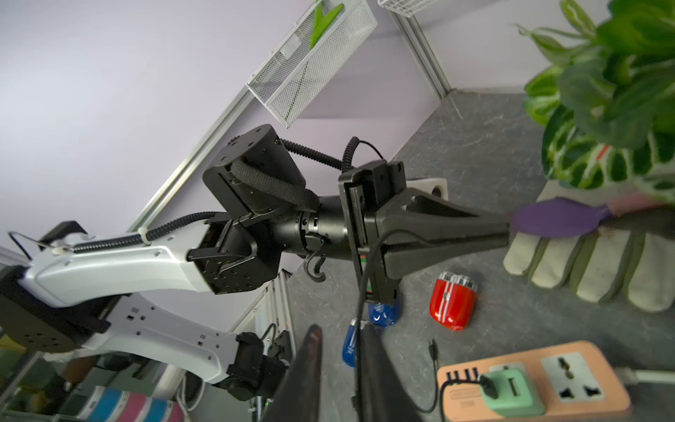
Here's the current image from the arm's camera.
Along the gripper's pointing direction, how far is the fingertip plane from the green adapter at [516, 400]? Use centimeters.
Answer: 5.1 cm
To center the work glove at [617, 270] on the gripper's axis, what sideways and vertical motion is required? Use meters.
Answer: Right: 0.296 m; down: 0.083 m
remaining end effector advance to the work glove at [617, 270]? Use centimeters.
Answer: 13.7 cm
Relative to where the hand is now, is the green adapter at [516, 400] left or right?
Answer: Right
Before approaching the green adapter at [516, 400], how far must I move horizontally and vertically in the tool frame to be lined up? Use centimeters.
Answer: Right: 15.2 cm; down: 14.4 cm
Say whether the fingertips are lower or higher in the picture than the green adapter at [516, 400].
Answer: Higher
